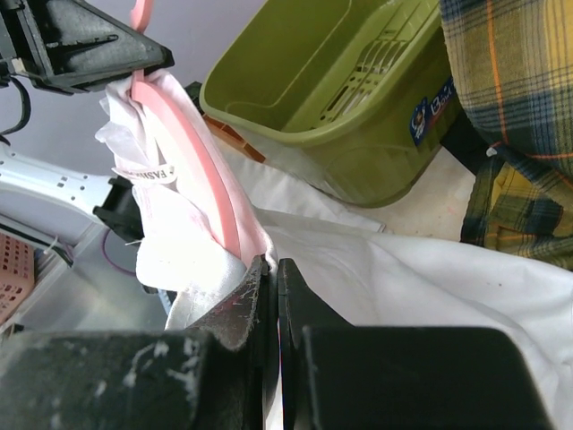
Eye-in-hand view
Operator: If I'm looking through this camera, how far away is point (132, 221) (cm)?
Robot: Roughly 46.8 centimetres.
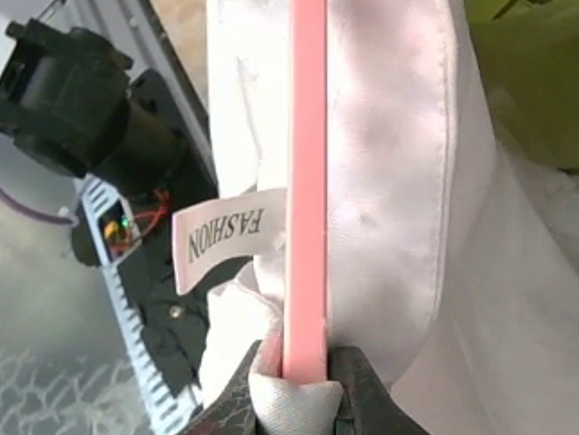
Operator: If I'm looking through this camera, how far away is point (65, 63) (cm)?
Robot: Roughly 45.9 centimetres.
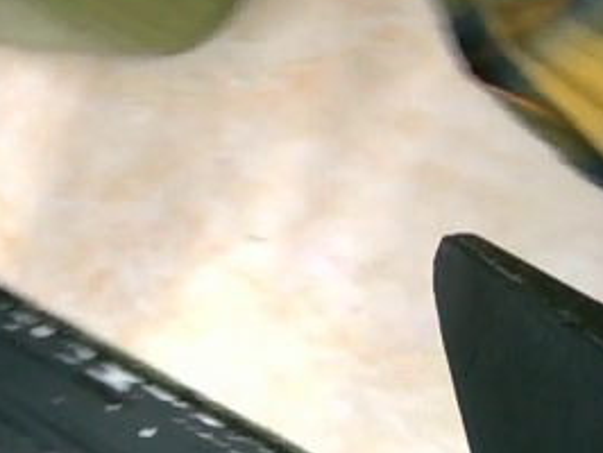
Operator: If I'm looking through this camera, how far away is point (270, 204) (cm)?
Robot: Roughly 47.8 centimetres.
